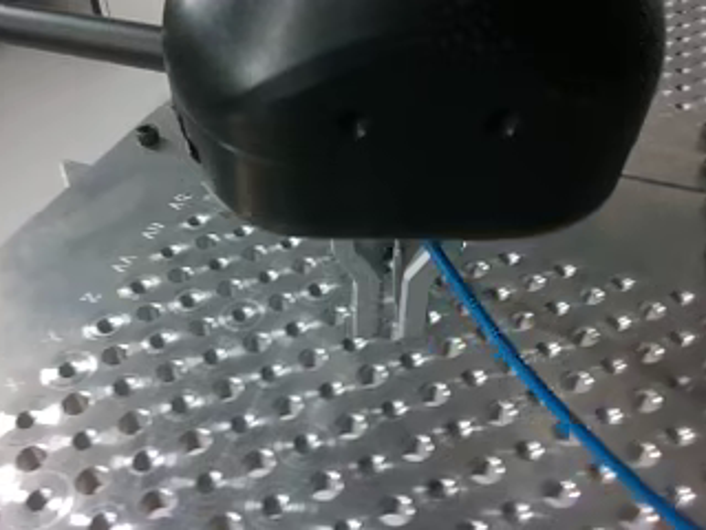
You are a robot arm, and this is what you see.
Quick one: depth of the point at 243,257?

Roughly 25.2 centimeters from the viewpoint.

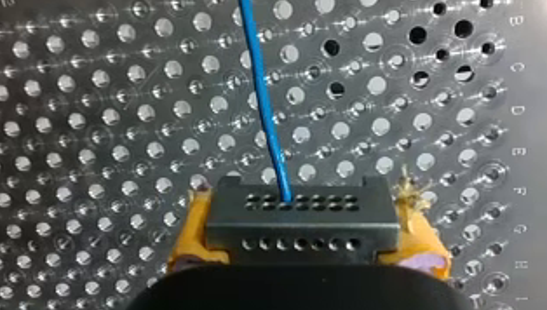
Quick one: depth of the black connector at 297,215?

Roughly 11.9 centimeters from the viewpoint.

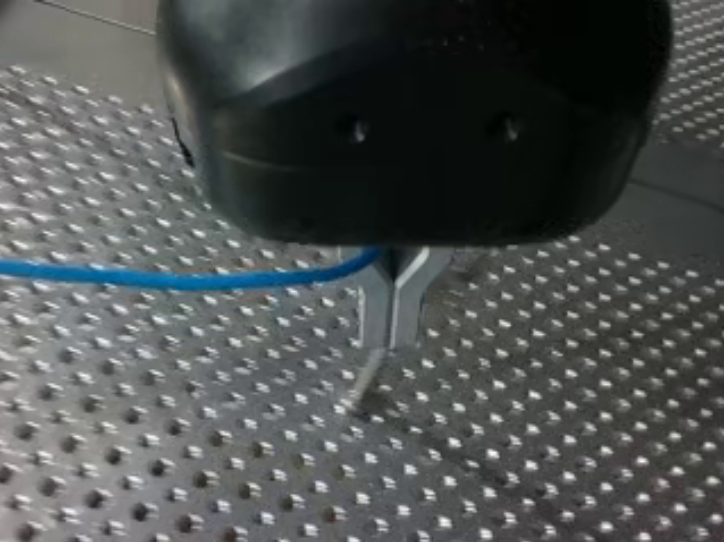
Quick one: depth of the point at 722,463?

Roughly 37.3 centimeters from the viewpoint.

